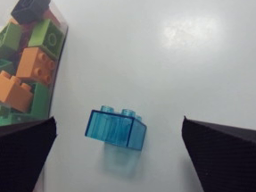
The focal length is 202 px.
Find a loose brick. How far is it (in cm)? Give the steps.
Location: (116, 127)
Endpoints: (112, 145), (121, 112)
Apparent span = √((121 − 112)² + (145 − 112)²) = 34 px
True span ≈ 2.2 cm
Depth = focal length × true span / apparent span = 202 × 2.2 / 34 = 13.1 cm
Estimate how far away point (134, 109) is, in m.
0.156
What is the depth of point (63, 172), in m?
0.154
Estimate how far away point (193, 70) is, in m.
0.150
